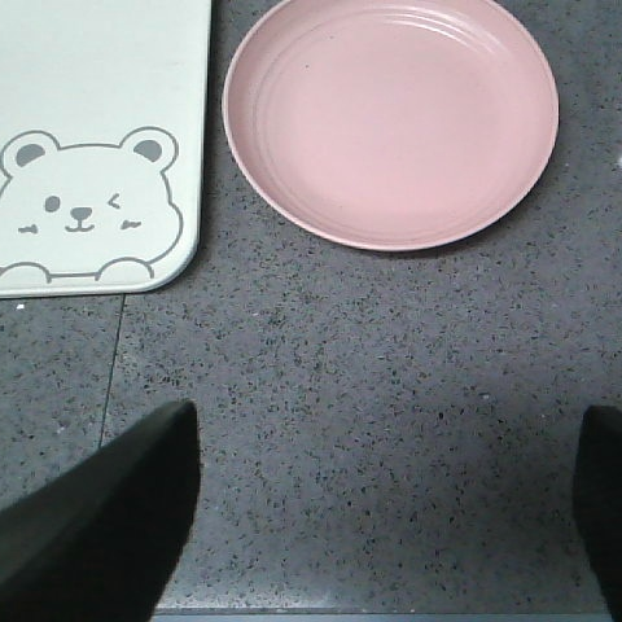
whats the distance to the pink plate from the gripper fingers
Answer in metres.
0.311 m.
